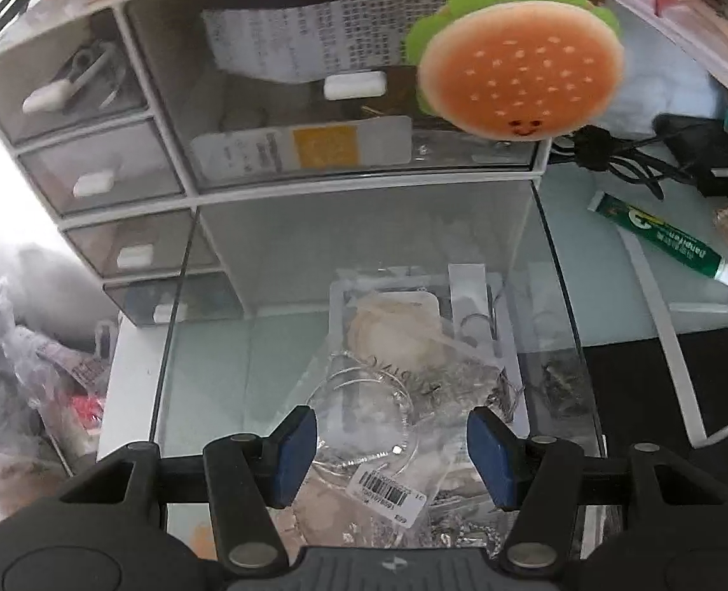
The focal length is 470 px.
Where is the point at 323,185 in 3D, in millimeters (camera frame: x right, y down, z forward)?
(-16, -44, 185)

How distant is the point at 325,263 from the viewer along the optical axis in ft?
0.760

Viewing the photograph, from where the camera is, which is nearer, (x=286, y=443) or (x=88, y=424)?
(x=286, y=443)

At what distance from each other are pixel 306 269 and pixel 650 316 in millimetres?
200

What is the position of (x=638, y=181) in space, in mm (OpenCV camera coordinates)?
(195, -83, 290)

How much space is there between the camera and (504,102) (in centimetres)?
12.1

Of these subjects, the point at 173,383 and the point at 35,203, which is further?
the point at 35,203

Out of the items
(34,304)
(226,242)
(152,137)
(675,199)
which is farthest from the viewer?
(34,304)

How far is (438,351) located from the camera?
21.6cm

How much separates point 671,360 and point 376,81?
21.5 centimetres

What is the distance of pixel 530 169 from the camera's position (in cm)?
18.1

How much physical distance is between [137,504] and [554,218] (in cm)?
28.6

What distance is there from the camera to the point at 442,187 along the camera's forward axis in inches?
7.53

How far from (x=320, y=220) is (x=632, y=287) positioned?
0.626 feet

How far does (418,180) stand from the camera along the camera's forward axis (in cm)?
18.4

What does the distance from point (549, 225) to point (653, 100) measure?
0.168 metres

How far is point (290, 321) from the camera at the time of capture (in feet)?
0.859

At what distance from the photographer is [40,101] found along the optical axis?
13.0 cm

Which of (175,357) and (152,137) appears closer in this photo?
(152,137)

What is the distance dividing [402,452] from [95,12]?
199mm

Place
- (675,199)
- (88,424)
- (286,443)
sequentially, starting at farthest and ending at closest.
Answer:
(88,424), (675,199), (286,443)

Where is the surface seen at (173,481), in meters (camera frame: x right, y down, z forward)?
(-0.036, 0.035, 0.079)

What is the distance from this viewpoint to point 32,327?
0.515m
